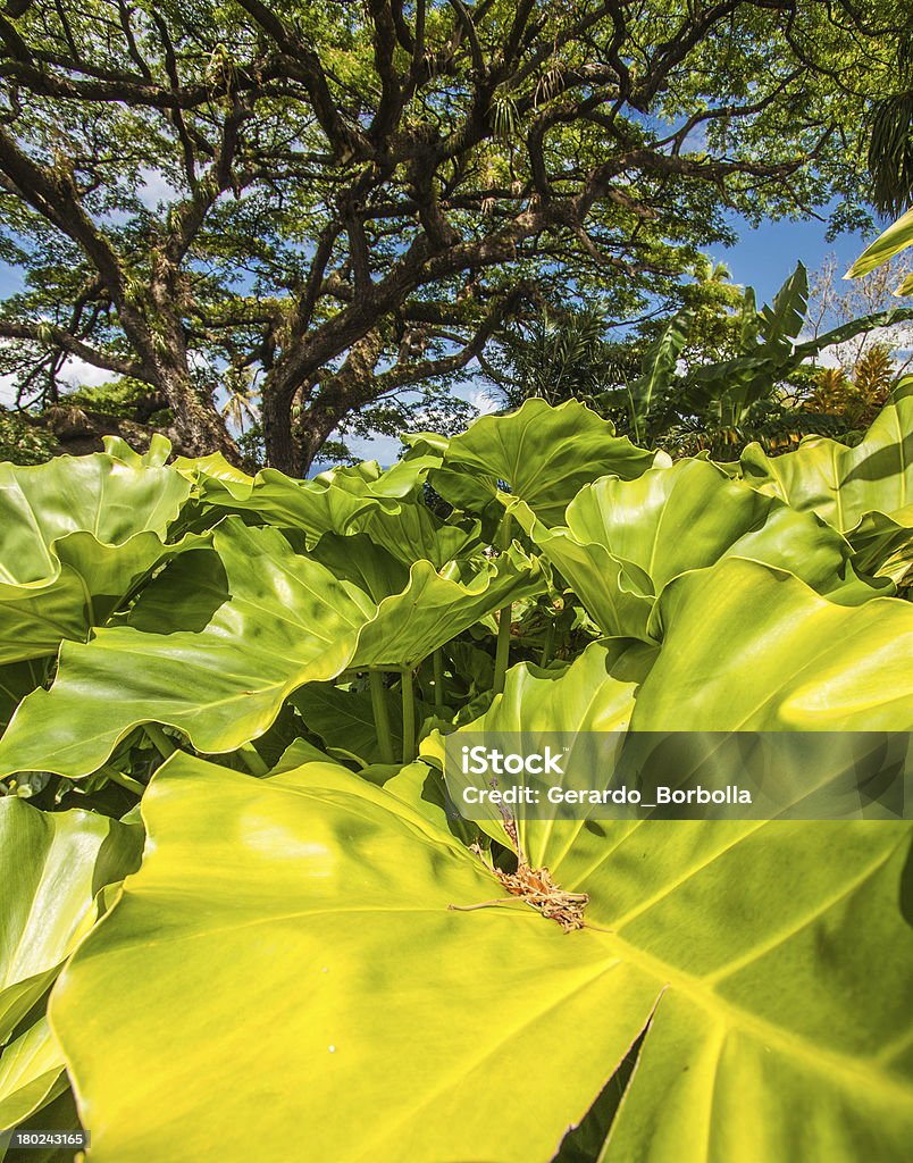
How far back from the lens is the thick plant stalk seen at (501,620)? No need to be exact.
59 inches.
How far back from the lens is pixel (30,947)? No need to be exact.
41 inches.
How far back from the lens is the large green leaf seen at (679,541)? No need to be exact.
48 inches.
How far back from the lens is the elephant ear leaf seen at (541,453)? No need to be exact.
62 inches.
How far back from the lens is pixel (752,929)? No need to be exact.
27 inches.
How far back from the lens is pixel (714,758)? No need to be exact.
33 inches.
